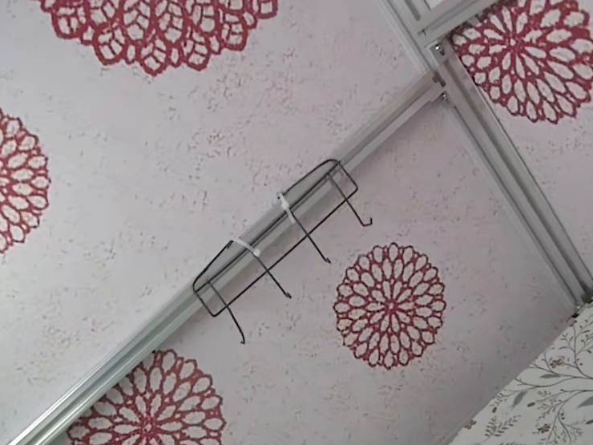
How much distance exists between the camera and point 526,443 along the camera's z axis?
0.63 meters

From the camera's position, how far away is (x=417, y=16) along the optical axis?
2.467 ft

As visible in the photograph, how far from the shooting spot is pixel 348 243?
75.6cm

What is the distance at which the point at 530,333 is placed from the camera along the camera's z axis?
0.83 metres

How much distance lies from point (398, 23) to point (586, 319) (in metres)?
0.45

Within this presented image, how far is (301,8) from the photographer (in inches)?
29.23

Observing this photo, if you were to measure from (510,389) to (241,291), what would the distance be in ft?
1.25

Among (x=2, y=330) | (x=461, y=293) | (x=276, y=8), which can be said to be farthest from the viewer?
(x=461, y=293)

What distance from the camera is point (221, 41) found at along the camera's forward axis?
0.72 m

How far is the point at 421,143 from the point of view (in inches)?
30.67

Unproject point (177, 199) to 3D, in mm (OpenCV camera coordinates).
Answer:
(-158, -25, 702)

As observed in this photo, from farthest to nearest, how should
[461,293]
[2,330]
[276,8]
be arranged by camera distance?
[461,293], [276,8], [2,330]

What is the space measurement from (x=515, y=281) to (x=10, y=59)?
29.24 inches

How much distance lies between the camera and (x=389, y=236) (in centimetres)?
77.2

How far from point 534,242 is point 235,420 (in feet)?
1.66

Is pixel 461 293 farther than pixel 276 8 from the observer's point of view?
Yes

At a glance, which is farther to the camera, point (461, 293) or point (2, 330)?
point (461, 293)

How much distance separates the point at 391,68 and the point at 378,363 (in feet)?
1.27

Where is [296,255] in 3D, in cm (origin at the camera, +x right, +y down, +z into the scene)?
(-0.3, 4.5, 73.7)

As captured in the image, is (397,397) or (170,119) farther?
(397,397)

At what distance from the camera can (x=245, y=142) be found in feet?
2.38

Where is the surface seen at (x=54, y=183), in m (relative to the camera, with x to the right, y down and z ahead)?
(-0.305, -0.044, 0.665)

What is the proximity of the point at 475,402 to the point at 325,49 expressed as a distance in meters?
0.53
